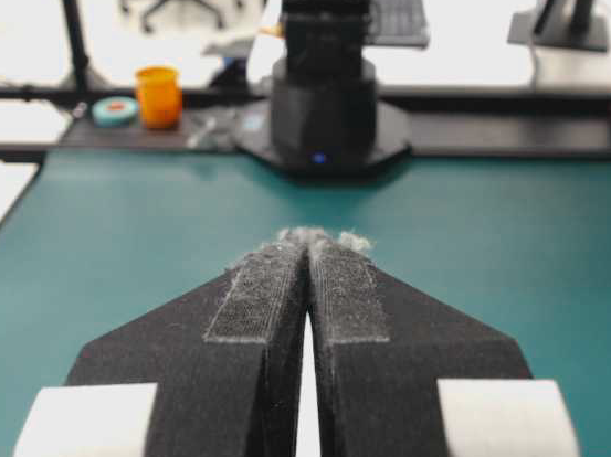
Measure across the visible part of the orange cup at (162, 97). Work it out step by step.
Actual span ≈ 5.8 cm
Endpoints: (137, 99), (181, 96)
Span in pixels = √((181 - 137)² + (99 - 96)²) = 44 px
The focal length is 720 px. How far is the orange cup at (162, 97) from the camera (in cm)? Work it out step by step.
Depth = focal length · actual span / span in pixels = 720 · 5.8 / 44 = 94.9 cm
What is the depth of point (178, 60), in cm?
126.4
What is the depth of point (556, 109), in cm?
105.5
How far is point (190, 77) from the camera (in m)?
1.165
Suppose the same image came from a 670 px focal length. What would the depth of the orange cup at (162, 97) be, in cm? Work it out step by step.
Depth = focal length · actual span / span in pixels = 670 · 5.8 / 44 = 88.3 cm
